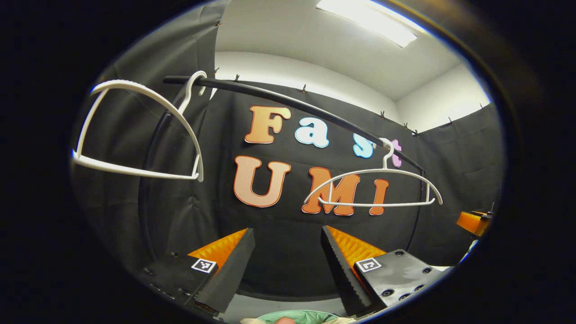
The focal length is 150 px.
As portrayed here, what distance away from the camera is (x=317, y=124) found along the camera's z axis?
3.020 ft

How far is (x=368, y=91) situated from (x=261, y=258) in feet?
8.343

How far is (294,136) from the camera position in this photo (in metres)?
0.884

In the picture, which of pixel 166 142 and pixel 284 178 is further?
pixel 284 178

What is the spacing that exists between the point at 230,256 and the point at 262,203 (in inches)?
27.46

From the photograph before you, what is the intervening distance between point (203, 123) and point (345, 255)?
1.051m

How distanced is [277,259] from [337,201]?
20.75 inches

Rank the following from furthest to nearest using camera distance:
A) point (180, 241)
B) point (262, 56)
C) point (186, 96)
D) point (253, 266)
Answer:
point (262, 56), point (253, 266), point (180, 241), point (186, 96)

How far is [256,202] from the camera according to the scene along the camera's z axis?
758 mm

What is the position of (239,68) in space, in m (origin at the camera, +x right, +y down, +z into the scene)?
(-0.547, -1.222, 1.220)

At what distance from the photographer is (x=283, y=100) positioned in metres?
0.236

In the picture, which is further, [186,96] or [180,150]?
[180,150]

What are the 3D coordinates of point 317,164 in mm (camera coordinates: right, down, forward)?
(176, 7, 834)

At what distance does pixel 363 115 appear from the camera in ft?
3.308

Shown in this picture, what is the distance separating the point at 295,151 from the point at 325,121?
1.099 ft

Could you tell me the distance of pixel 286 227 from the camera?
720 millimetres

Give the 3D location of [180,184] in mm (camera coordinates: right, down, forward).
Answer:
(-586, 130, 623)

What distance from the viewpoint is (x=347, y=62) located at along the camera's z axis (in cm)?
145.6

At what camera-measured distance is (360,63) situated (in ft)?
4.575

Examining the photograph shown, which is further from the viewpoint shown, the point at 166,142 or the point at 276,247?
the point at 276,247

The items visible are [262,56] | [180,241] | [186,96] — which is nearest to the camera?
[186,96]

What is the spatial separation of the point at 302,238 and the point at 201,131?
97.3cm

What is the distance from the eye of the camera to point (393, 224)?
680 mm
